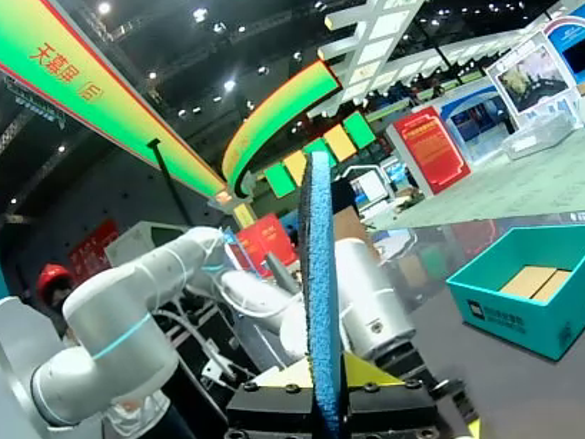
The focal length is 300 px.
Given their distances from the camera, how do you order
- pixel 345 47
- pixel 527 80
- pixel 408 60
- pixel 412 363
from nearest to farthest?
pixel 412 363 → pixel 527 80 → pixel 345 47 → pixel 408 60

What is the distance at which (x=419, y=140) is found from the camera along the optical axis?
677.5cm

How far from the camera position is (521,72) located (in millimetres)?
5166

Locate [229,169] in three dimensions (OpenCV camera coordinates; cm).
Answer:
(-172.5, -137.1, 809.9)

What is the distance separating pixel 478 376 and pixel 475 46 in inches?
421.25

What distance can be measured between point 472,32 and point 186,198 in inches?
413.33

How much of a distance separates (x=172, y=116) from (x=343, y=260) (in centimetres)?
821.7

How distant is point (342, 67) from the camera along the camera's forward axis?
26.342 feet

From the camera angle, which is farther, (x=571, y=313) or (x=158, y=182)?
(x=158, y=182)

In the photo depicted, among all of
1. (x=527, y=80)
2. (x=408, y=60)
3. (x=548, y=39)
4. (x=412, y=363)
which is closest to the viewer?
(x=412, y=363)

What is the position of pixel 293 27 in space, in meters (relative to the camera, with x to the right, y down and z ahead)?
(-0.117, -4.895, 6.644)

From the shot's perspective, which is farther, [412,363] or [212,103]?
[212,103]

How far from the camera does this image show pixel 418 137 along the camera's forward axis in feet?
22.227

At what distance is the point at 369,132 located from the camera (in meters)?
7.843

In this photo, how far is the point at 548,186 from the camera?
305.6cm

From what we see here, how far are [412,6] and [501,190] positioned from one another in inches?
224.43

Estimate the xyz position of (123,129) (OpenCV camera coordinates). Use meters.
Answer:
(-3.792, -2.045, 5.817)

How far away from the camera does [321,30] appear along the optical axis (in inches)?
276.55

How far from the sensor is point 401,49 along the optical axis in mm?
8097

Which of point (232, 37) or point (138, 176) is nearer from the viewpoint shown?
point (232, 37)

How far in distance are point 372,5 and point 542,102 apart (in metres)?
4.758

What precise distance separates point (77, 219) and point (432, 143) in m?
9.434

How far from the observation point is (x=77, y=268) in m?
6.444
